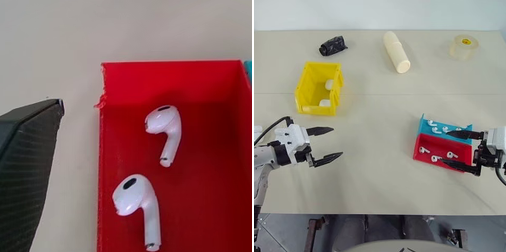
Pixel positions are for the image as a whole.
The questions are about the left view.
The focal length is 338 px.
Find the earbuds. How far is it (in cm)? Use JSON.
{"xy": [165, 130], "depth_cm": 19.0}
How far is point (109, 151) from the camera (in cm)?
18.9
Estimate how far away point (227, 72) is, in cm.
19.3
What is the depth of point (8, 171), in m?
0.07
